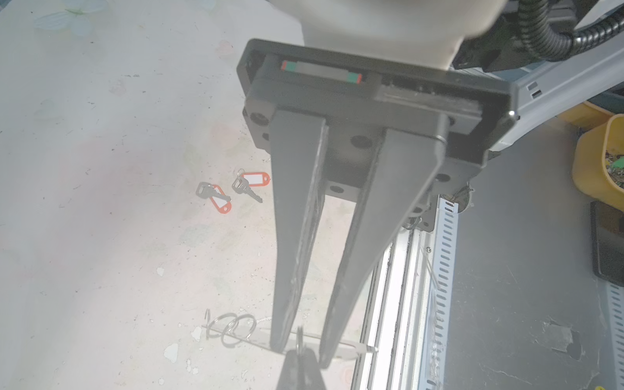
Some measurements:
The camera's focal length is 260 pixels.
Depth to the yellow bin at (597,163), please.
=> Around 567 mm.
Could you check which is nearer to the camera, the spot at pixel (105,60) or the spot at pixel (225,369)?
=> Should be the spot at pixel (225,369).
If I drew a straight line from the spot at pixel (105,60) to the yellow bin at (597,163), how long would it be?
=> Roughly 944 mm in a straight line.
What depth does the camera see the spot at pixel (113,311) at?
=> The depth is 321 mm.
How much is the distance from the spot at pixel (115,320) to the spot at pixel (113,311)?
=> 12 mm
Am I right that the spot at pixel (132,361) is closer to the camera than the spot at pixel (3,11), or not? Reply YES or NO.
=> YES
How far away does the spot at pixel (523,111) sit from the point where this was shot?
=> Estimated at 324 mm.
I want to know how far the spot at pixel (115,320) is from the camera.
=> Close to 318 mm.
